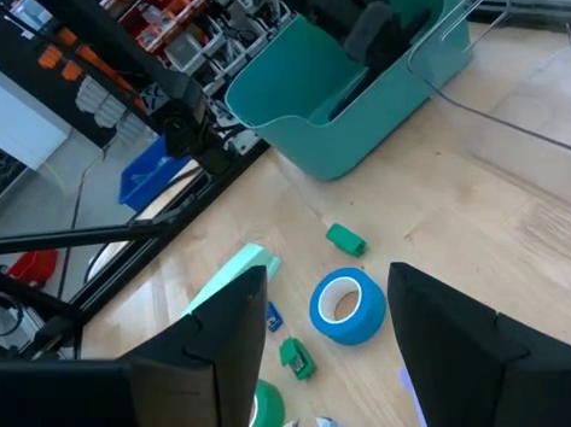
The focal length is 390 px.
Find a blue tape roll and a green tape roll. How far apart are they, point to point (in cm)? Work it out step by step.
Blue tape roll: pixel (350, 331), depth ≈ 31.3 cm
Green tape roll: pixel (269, 404), depth ≈ 32.4 cm
Difference across the image ≈ 9.2 cm
Depth difference = 32.4 - 31.3 = 1.1 cm
Total distance = sqrt(difference across the image^2 + depth difference^2) = sqrt(9.2^2 + 1.1^2) = 9.3 cm
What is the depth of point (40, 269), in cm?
328.6
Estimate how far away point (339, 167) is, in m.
0.452
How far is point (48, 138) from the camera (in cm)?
463.1
